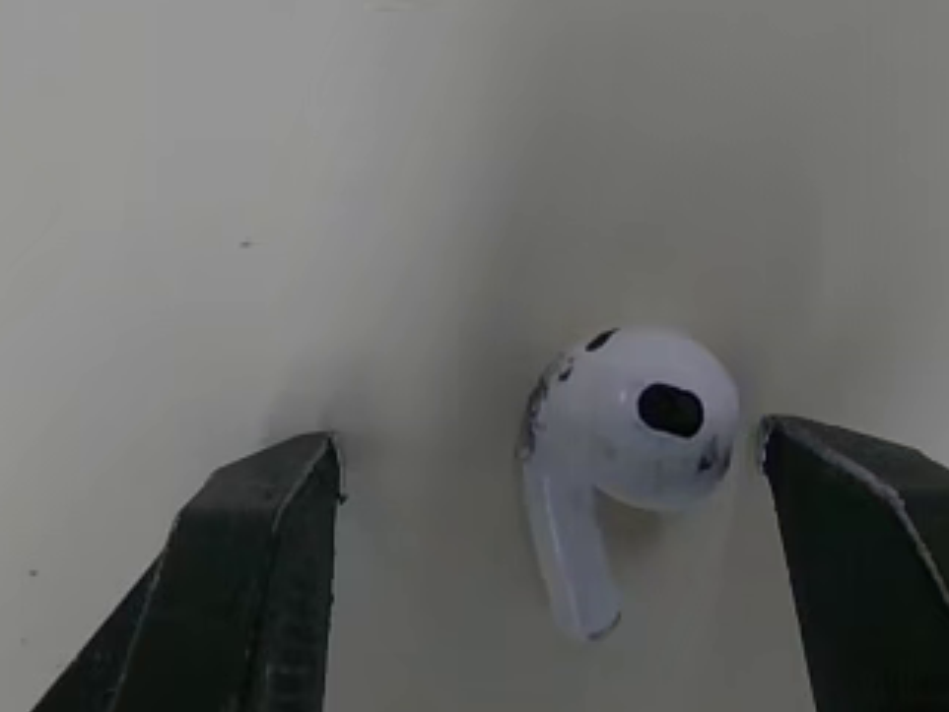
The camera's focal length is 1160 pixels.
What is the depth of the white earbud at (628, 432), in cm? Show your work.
True size ≈ 2.3 cm
Edges: (536, 557), (695, 344)
Size in the image = √((695 − 536)² + (557 − 344)²) = 266 px
Depth = focal length × true size / size in the image = 1160 × 2.3 / 266 = 10.0 cm
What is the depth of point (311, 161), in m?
0.10
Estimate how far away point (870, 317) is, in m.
0.10
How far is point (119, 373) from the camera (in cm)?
10.1
